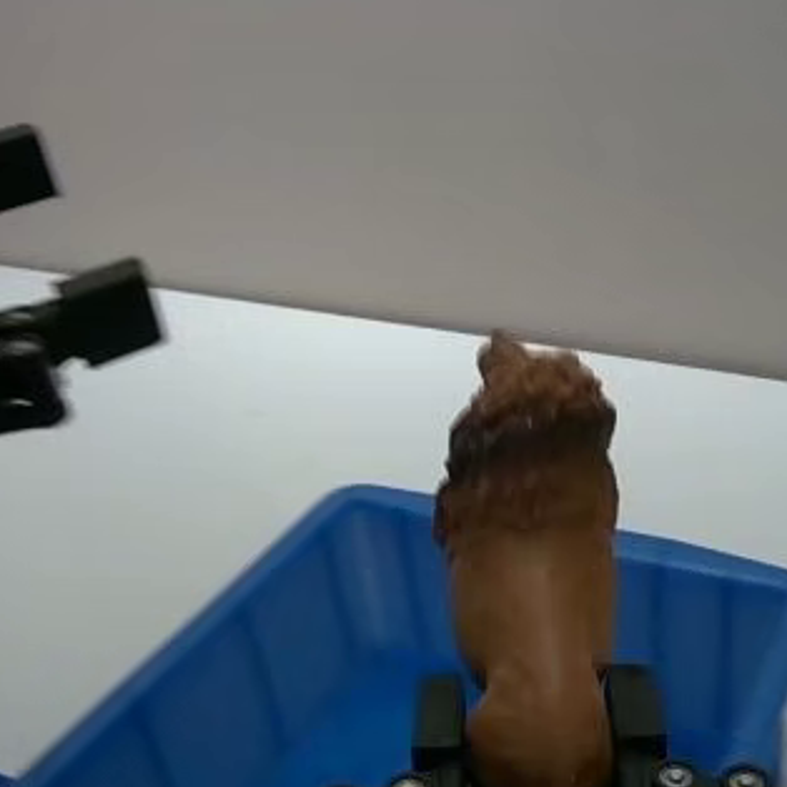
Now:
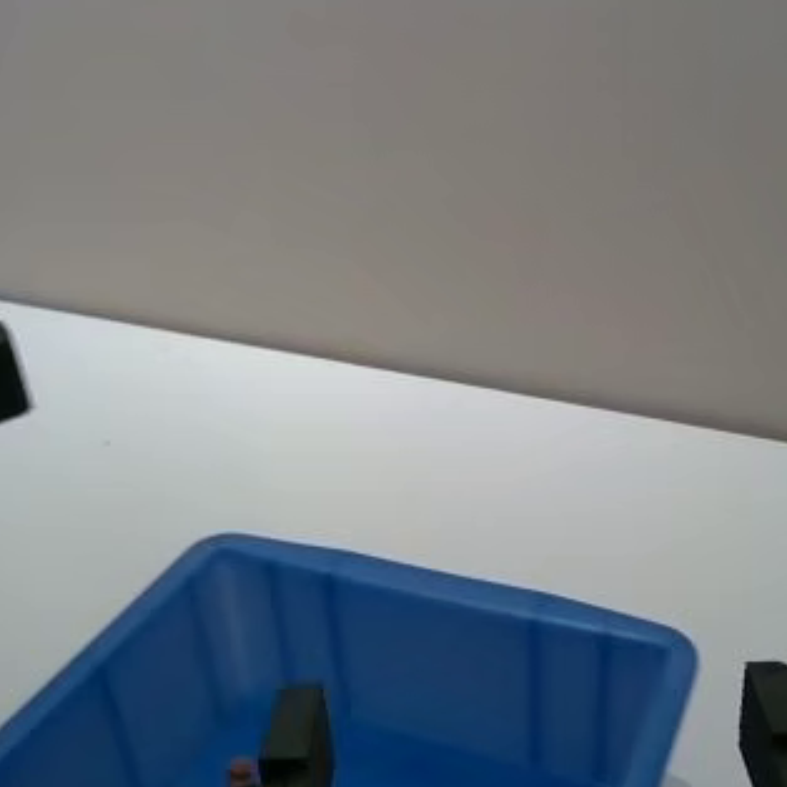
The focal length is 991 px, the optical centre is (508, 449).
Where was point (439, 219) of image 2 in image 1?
[562, 179]
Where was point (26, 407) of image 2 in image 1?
[159, 337]
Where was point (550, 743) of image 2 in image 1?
[673, 689]
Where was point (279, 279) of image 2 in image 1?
[407, 246]
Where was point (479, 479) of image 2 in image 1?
hidden
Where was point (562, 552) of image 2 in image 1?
[688, 507]
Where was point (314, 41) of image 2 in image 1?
[436, 7]
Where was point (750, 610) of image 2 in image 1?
out of view
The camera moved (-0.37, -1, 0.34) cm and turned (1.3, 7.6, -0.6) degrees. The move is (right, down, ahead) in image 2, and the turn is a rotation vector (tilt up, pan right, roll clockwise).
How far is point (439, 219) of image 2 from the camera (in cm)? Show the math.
Same point in image 1: (562, 179)
Lens distortion: small
Corrected for the turn = (562, 179) rotated by (-1.3, -7.6, 0.6) degrees = (433, 203)
Disparity in y = 203 − 219 = -16 px
Pixels from centre = 203 − 449 = -246 px
Depth = (focal length × move down − pixels from centre × move ahead) / disparity = (991 × (-1) − (-246) × 0.34) / (-16) = (-991 − (-83.64)) / (-16) = -907.36 / (-16) = 56.7 cm
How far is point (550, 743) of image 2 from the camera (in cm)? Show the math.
Same point in image 1: (673, 689)
Lens distortion: small
Corrected for the turn = (673, 689) rotated by (-1.3, -7.6, 0.6) degrees = (538, 711)
Disparity in y = 711 − 743 = -32 px
Pixels from centre = 711 − 449 = 262 px
Depth = (focal length × move down − pixels from centre × move ahead) / disparity = (991 × (-1) − 262 × 0.34) / (-32) = (-991 − 89.08) / (-32) = -1080.08 / (-32) = 33.8 cm
